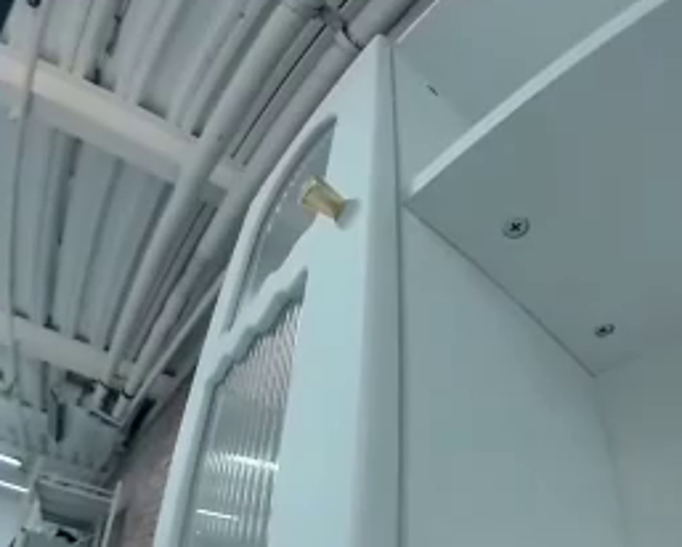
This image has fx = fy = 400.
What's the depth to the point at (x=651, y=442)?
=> 0.234m
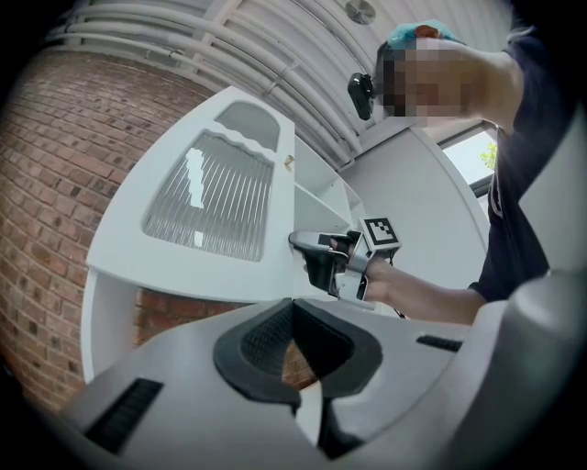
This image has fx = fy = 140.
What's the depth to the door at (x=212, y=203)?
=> 0.211m
